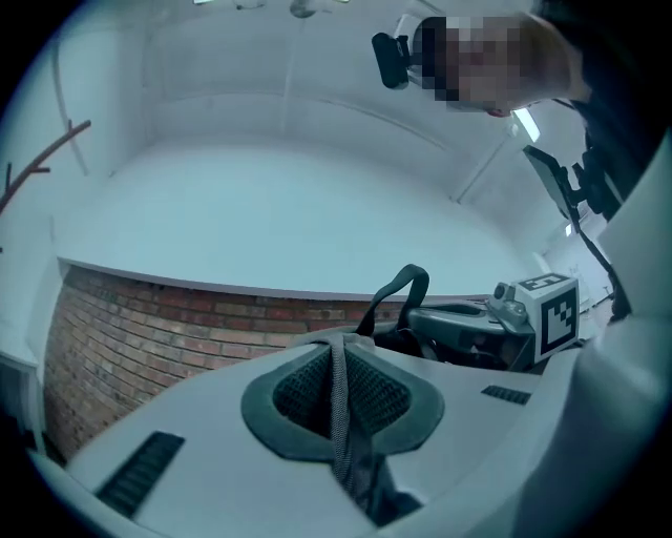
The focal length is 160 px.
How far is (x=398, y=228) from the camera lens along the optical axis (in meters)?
1.006

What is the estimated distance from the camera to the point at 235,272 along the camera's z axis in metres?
0.570

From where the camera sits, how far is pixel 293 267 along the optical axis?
0.653 meters

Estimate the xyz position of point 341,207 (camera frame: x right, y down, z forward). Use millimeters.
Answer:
(31, -370, 955)

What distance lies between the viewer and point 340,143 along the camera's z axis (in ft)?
5.001

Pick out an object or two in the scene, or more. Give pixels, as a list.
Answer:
- dark shoulder strap (339, 405)

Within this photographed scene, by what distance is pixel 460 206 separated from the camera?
174.1 centimetres

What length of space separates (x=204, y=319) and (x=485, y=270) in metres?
1.983

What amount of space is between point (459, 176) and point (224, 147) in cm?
282.3

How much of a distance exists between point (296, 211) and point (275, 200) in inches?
6.04

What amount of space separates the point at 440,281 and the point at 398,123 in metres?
1.728

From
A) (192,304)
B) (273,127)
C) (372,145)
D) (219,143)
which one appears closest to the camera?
(192,304)

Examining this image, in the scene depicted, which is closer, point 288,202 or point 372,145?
point 288,202

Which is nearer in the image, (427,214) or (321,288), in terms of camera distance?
(321,288)

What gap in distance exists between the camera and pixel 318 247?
742mm

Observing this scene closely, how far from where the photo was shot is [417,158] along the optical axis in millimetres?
1672

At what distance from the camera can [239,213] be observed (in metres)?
0.726

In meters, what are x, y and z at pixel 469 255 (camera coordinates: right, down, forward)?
(1.143, -0.094, 1.134)
